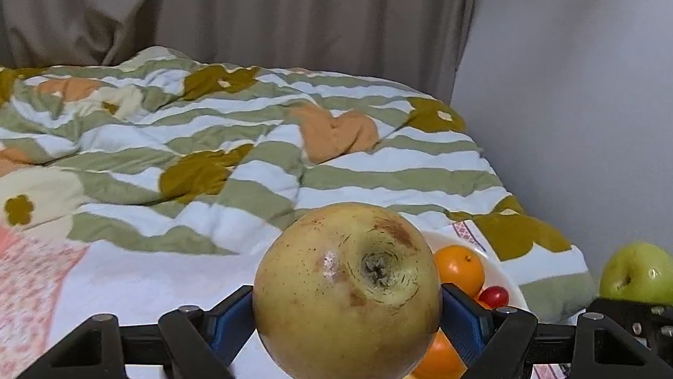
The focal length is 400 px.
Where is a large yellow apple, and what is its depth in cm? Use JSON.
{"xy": [347, 287], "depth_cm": 11.4}
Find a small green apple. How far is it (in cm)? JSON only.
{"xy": [641, 271], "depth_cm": 16.5}
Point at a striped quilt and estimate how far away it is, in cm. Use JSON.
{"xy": [161, 151], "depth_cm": 77.1}
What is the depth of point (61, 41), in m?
0.982
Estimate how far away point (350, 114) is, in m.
1.002
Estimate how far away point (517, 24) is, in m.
1.003
